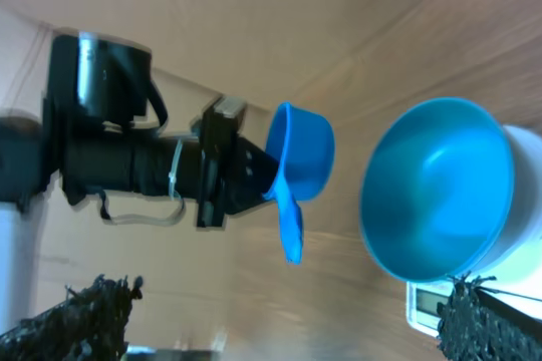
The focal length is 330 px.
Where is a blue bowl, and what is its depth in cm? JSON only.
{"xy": [440, 175], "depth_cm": 34.9}
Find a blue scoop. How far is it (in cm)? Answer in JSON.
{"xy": [299, 146], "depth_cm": 25.4}
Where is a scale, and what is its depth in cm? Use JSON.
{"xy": [533, 267], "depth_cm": 26.4}
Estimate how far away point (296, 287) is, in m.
0.629
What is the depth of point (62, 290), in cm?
80.4
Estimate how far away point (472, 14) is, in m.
0.405
